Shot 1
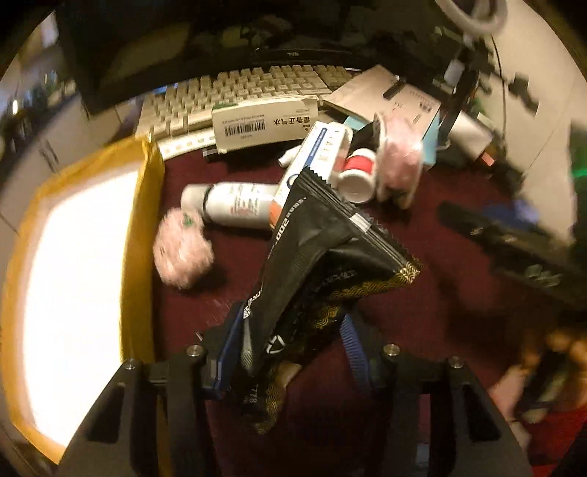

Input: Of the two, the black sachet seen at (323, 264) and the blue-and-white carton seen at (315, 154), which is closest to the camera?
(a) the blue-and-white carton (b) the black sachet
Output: (b)
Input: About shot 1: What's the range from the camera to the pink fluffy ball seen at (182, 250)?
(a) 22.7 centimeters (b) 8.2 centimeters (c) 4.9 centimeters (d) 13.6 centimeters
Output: (d)
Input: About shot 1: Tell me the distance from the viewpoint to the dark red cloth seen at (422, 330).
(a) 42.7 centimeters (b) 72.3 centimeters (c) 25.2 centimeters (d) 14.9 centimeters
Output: (d)
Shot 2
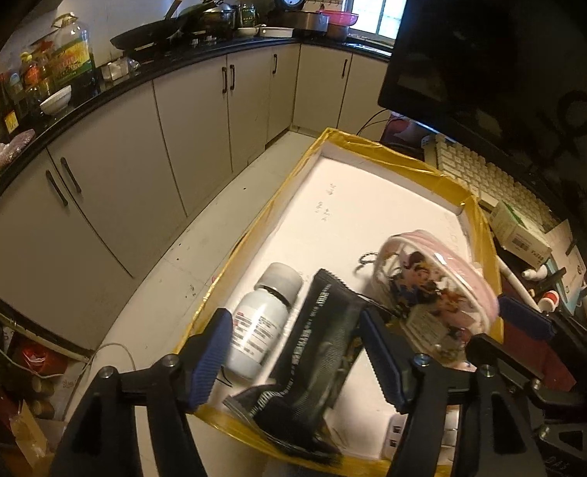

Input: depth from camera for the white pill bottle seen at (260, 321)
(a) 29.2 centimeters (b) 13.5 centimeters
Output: (b)
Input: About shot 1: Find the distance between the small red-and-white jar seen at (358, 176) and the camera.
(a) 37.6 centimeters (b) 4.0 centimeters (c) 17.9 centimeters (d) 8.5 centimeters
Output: (c)
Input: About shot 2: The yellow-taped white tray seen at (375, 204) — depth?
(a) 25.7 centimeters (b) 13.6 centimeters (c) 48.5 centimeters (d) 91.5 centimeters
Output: (a)
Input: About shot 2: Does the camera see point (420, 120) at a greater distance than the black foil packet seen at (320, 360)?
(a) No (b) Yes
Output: (b)
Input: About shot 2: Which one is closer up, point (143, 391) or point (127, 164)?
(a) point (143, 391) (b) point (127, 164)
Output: (a)
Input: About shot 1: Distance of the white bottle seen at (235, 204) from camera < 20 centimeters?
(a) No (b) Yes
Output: (b)
